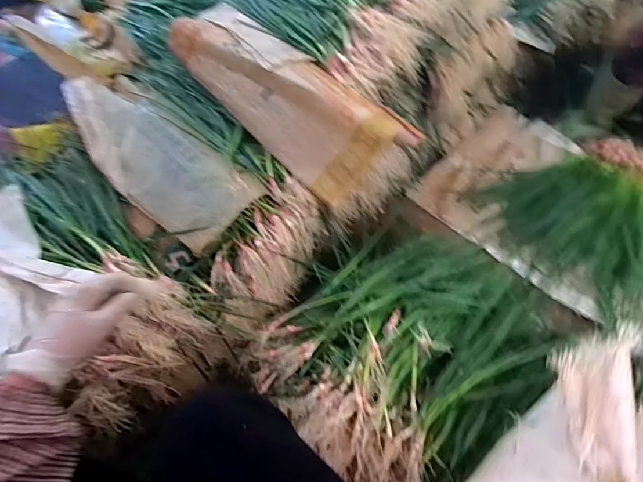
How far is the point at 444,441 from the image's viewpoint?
0.73 m

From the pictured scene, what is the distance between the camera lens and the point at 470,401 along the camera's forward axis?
29.50 inches

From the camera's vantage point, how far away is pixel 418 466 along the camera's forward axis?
69.9 centimetres

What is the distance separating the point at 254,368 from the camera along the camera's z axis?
0.83 m

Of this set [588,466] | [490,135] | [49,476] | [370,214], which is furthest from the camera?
[490,135]

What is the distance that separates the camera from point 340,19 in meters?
0.90

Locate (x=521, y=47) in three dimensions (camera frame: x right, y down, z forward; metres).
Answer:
(0.672, -0.648, 1.372)

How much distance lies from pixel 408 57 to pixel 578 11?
0.89 metres

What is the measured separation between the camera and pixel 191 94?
1.07m

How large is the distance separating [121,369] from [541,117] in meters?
1.44

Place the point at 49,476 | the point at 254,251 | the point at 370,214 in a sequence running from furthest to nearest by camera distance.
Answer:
the point at 370,214, the point at 254,251, the point at 49,476

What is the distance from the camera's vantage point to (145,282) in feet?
2.38

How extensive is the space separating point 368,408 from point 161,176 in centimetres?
58.6

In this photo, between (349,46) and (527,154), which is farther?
(527,154)

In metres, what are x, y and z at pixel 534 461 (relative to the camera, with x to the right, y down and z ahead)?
(0.287, 0.297, 0.553)

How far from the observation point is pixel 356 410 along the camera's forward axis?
722 millimetres

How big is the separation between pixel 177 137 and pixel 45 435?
2.038 feet

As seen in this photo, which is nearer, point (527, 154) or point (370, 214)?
point (370, 214)

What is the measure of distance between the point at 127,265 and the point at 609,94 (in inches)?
57.28

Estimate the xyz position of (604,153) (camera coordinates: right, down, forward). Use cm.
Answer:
(88.9, -27.3, 127.5)

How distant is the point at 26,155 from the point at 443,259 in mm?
942

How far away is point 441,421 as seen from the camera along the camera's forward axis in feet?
2.42
